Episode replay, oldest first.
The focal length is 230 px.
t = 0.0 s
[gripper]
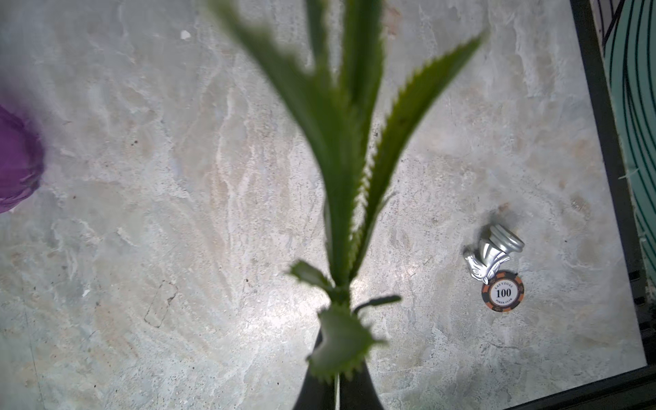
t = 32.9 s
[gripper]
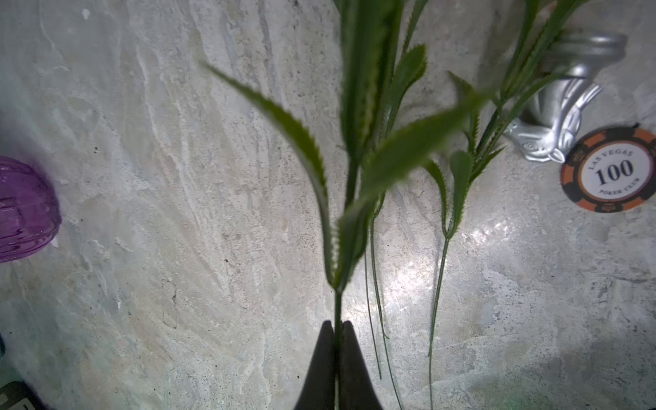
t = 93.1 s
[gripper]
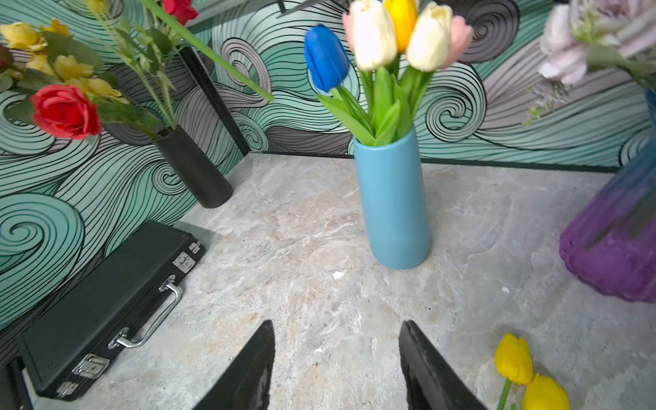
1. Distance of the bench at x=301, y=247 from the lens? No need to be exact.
roughly 483 millimeters
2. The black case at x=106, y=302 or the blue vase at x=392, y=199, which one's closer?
the blue vase
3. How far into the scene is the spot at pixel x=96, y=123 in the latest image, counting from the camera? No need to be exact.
roughly 378 millimeters
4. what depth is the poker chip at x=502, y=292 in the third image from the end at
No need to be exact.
roughly 235 millimeters
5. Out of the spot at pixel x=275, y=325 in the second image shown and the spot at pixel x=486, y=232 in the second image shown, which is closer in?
the spot at pixel x=486, y=232 in the second image shown
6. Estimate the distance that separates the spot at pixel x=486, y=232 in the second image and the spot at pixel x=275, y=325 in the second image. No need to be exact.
roughly 183 millimeters
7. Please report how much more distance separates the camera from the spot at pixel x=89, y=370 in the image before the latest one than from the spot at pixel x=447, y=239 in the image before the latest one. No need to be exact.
roughly 184 millimeters
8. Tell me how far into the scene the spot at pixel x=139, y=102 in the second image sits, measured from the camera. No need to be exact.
roughly 200 millimeters
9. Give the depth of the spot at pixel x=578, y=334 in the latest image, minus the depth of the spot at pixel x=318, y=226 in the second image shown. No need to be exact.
97 millimeters
